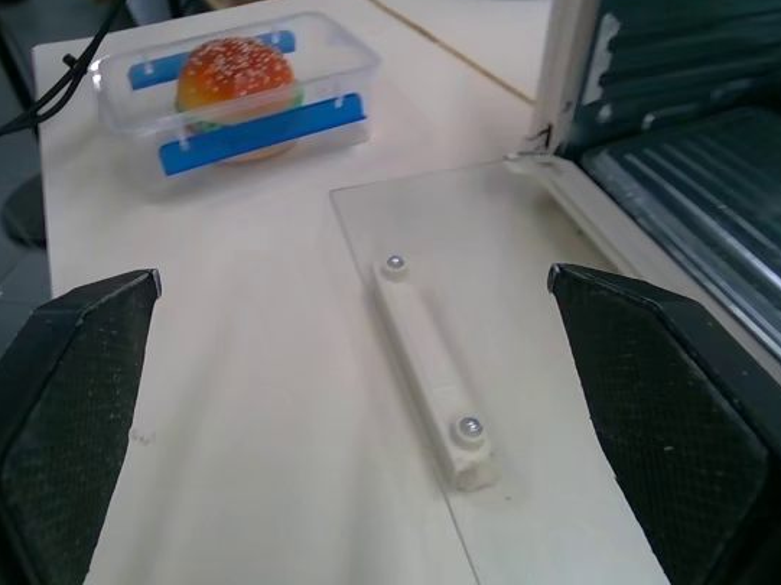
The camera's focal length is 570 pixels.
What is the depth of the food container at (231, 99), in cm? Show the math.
Real size ≈ 18.7 cm
Endpoints: (105, 127), (376, 68)
Size in the image = √((376 - 105)² + (127 - 68)²) = 277 px
Distance from the camera = focal length · real size / size in the image = 570 · 18.7 / 277 = 38.5 cm
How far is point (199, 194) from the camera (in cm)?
40.6
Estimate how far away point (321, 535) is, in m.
0.225
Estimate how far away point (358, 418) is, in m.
0.262
